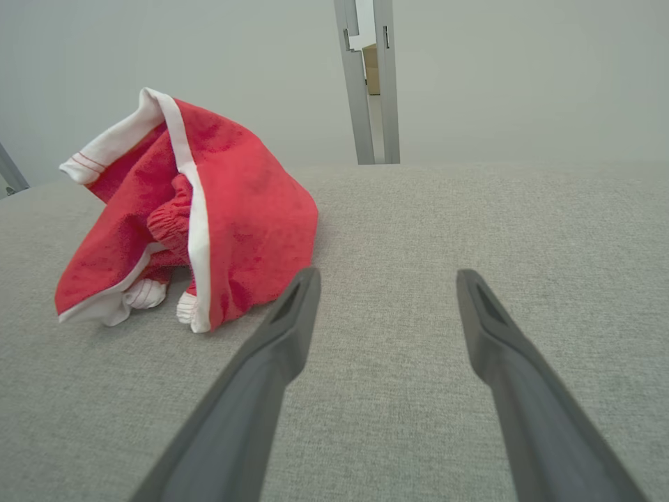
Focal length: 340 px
> Can you see whether the spot at pixel x=5, y=319 or the spot at pixel x=95, y=282 is farther from the camera?
the spot at pixel x=5, y=319
> If you measured from the camera, how much farther would the spot at pixel x=348, y=43 be than the spot at pixel x=168, y=295? Round it.
36 centimeters
> How far is the spot at pixel x=514, y=147 beyond the spot at pixel x=8, y=259 as seen from the camera? Round it.
28 centimeters
> Estimate, in the real 3D scene, the distance from the spot at pixel x=5, y=319 to the spot at pixel x=8, y=259. Round it.
11 centimeters
> In this picture, how far from the camera is the spot at pixel x=13, y=440? Round it.
21 centimeters
> Estimate how far the spot at pixel x=514, y=147 lies from the spot at pixel x=168, y=295 in the physical scene. Round it.
66 centimeters
> How far would I have to move to get from the spot at pixel x=95, y=282 to the spot at pixel x=13, y=440 in a straight line? Round it.
10 centimeters
